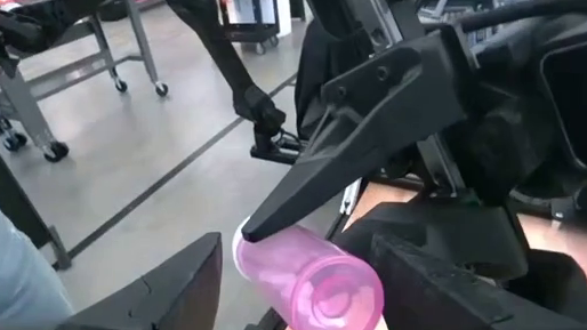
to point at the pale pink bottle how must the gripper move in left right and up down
0.4cm to the right; 0.1cm down
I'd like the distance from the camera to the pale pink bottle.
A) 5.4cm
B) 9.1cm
B
